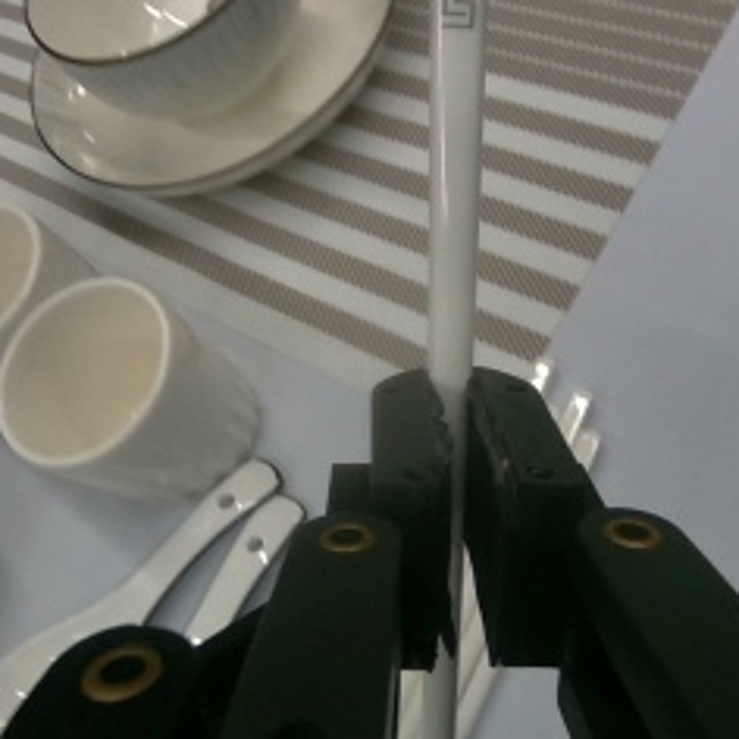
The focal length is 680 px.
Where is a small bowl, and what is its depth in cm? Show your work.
Location: (170, 57)
Opposite edges: (54, 59), (277, 59)
Size in pixels = 277 - 54 = 223 px
Physical size ≈ 8.4 cm
Depth = focal length · physical size / size in pixels = 680 · 8.4 / 223 = 25.6 cm
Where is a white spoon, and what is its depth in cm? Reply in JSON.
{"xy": [123, 605], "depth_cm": 23.4}
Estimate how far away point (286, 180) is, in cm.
30.1
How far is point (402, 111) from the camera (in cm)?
29.9
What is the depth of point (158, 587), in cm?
23.3
